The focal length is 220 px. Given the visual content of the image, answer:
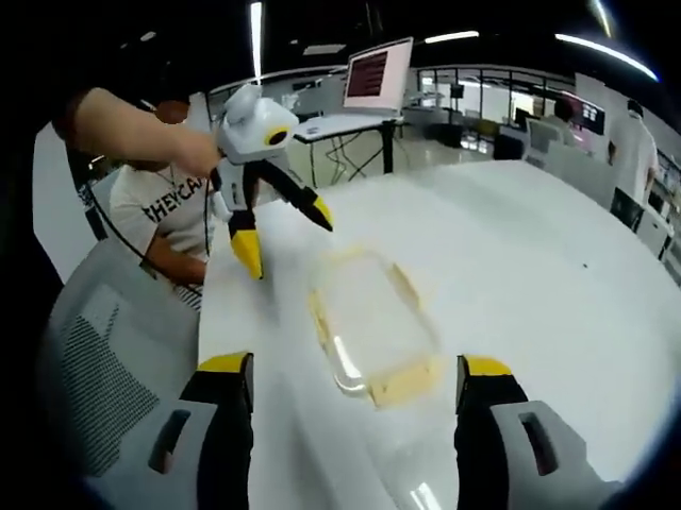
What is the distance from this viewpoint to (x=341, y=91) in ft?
12.845

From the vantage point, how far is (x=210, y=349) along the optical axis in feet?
0.691

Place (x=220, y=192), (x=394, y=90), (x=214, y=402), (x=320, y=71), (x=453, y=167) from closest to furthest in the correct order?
(x=214, y=402) < (x=220, y=192) < (x=394, y=90) < (x=453, y=167) < (x=320, y=71)

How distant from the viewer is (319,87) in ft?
12.682

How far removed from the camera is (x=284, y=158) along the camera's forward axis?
0.259 meters

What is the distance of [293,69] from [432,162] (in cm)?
383.3

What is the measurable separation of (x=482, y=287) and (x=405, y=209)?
21.5 centimetres

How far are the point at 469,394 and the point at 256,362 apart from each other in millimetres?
201

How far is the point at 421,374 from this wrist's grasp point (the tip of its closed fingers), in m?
0.090

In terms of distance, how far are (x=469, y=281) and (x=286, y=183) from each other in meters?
0.261

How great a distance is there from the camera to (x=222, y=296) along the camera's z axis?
0.275m

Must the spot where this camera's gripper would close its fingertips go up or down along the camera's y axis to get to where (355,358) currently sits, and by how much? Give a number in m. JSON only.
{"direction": "down", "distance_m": 0.039}

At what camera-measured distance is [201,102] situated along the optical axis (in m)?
3.396

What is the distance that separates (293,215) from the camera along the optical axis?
431 mm

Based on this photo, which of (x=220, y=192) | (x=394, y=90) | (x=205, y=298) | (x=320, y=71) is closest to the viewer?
(x=220, y=192)

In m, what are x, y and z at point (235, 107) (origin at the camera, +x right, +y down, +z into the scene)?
(-0.109, -0.145, 0.161)

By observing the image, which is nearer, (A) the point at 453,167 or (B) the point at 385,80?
(B) the point at 385,80

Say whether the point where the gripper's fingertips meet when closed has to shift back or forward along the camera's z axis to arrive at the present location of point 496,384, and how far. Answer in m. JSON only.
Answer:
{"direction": "back", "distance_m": 0.062}

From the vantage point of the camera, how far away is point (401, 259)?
0.302 metres

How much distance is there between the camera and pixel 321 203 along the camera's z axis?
288 millimetres

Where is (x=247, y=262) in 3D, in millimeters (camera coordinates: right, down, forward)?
(-99, 4, 204)

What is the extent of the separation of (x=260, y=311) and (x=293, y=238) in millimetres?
151

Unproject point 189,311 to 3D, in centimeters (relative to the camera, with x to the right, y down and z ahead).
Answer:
(-21.7, 7.3, 24.7)

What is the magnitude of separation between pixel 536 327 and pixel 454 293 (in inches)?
4.63

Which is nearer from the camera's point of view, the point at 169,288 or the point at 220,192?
the point at 220,192

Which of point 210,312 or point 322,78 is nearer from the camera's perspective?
point 210,312

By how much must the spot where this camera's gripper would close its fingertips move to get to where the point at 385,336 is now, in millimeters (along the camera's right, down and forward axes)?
(25, 22, 87)
